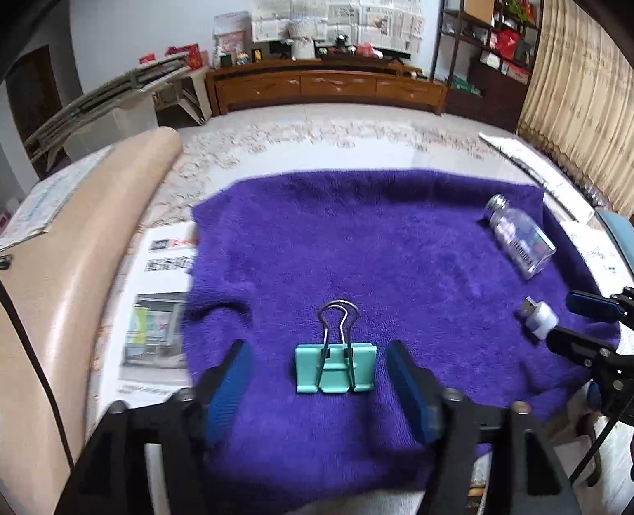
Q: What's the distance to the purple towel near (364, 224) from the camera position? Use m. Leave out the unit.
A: 0.21
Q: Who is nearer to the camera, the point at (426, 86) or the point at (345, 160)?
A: point at (345, 160)
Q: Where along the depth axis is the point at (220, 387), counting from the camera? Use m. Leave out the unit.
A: 0.07
